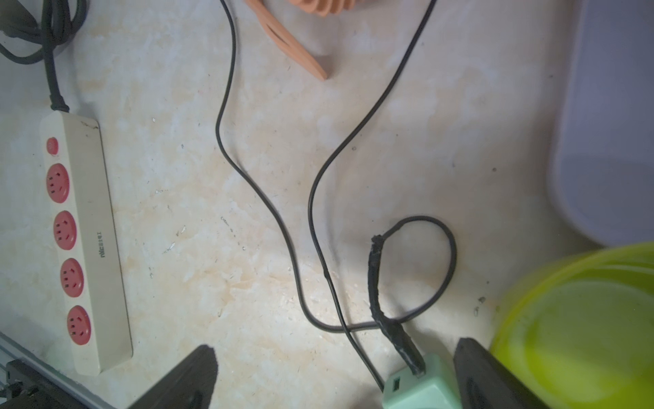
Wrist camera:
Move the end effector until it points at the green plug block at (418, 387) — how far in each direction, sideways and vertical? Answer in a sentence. Go 51 millimetres right and 46 millimetres down.
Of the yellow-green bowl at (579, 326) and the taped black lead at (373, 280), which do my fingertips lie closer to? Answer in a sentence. The taped black lead is closer.
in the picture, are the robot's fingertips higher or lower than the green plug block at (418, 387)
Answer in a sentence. In the picture, the robot's fingertips appear higher than the green plug block at (418, 387).
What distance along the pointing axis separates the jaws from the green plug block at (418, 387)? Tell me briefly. About 12 millimetres.
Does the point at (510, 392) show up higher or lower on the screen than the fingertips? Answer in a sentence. In the shot, the point at (510, 392) appears lower than the fingertips.
